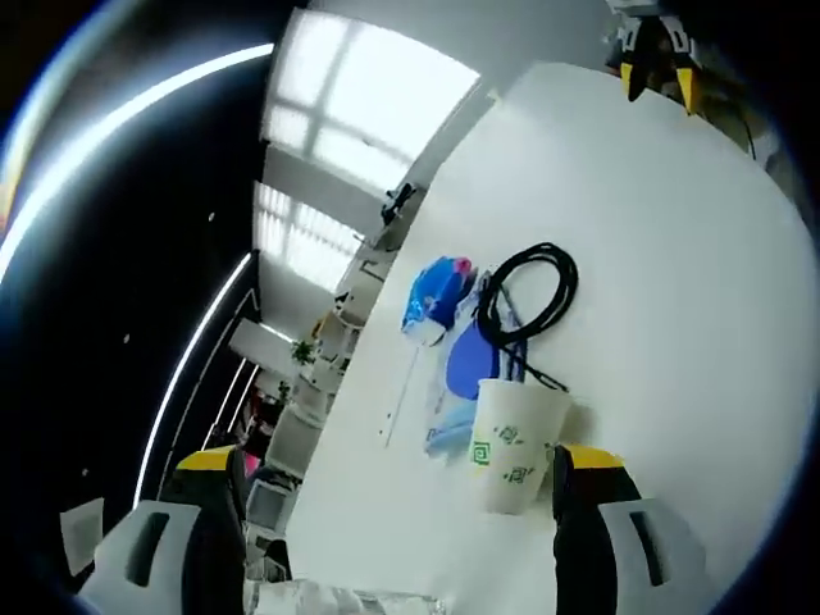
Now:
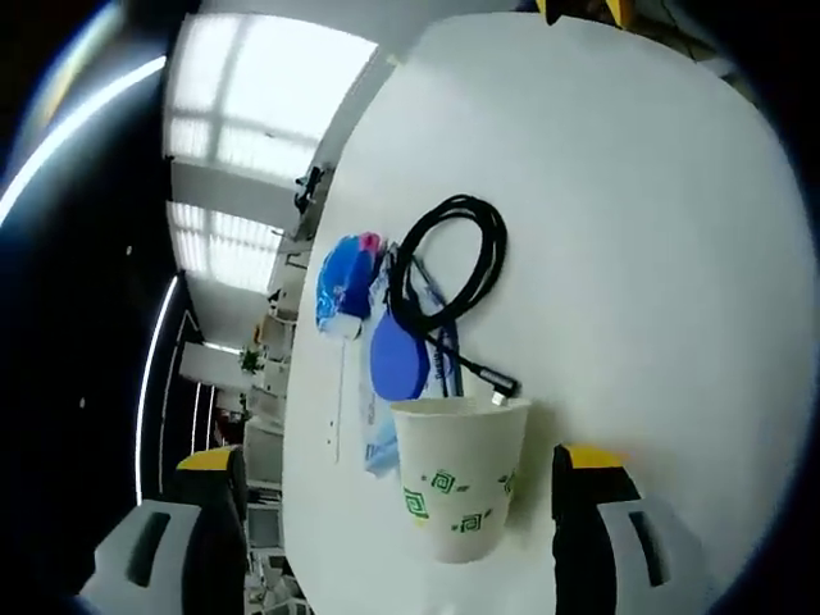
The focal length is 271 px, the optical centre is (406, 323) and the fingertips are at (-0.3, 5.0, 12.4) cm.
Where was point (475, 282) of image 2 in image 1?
[549, 313]
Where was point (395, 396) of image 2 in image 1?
[463, 392]
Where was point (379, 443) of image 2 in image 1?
[443, 428]
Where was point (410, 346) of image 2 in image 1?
[488, 353]
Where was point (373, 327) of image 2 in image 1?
[457, 335]
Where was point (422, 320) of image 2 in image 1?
[500, 336]
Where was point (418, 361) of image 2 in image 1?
[491, 366]
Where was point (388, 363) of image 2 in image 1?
[465, 364]
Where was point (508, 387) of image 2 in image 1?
[559, 389]
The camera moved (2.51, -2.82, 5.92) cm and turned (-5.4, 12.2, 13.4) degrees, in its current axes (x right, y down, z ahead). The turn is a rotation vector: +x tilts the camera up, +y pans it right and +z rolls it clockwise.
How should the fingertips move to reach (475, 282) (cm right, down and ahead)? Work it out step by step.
In image 1: (549, 313)
Lens distortion: too large to triangulate
Depth ≈ 18.9 cm
Right of the camera ≈ 5.0 cm
Down from the camera ≈ -3.0 cm
Offset = (right, down, depth) - fingertips = (5.0, -3.0, 18.9) - (-0.3, 5.0, 12.4) = (5.3, -8.0, 6.5) cm
Between the fingers? no
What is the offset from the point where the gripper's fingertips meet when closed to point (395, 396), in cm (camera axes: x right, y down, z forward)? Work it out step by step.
In image 1: (463, 392)
Lens distortion: small
With the camera's turn undone = (463, 392) rotated by (5.4, -12.2, -13.4) degrees = (415, 356)
Disparity in y = 356 - 396 = -40 px
Pixels from centre = 356 - 323 = 33 px
Depth = (focal length · move down - pixels from centre · move ahead) / disparity = (271 · (-2.82) - 33 · 5.92) / (-40) = (-764.22 - 195.36) / (-40) = -959.58 / (-40) = 24.0 cm
Right of the camera ≈ -1.1 cm
Down from the camera ≈ 6.6 cm
Offset = (right, down, depth) - fingertips = (-1.1, 6.6, 24.0) - (-0.3, 5.0, 12.4) = (-0.8, 1.6, 11.6) cm
Between the fingers? no
